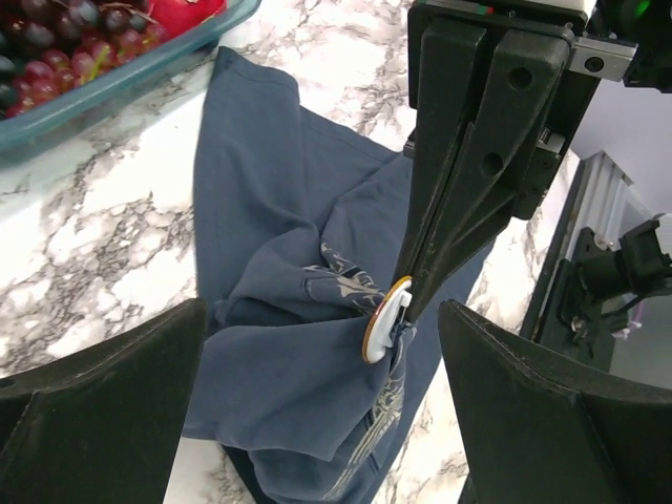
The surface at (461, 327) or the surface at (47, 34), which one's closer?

Looking at the surface at (47, 34) and the surface at (461, 327), the camera sits closer to the surface at (461, 327).

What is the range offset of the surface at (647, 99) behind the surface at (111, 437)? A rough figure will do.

Depth-wise, the surface at (647, 99) exceeds the surface at (111, 437) by 592 millimeters.

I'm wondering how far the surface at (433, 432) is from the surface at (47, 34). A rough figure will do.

The actual distance between the surface at (47, 34) and the surface at (433, 432) is close to 480 millimeters.

